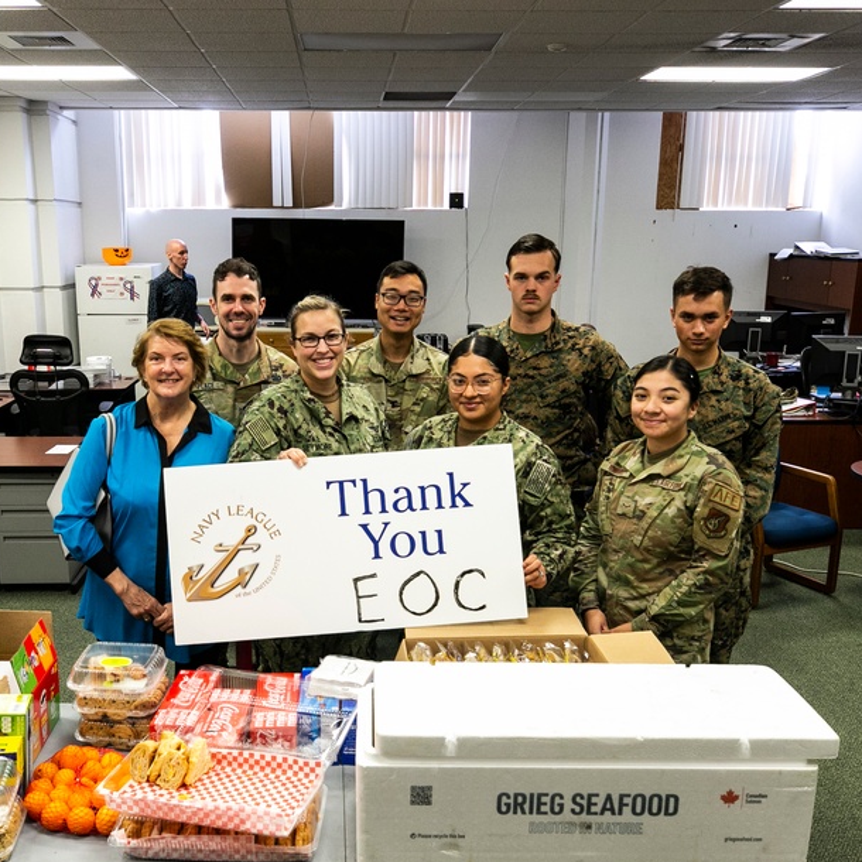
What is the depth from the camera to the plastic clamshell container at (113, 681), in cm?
194.9
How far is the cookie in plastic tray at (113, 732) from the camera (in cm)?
195.5
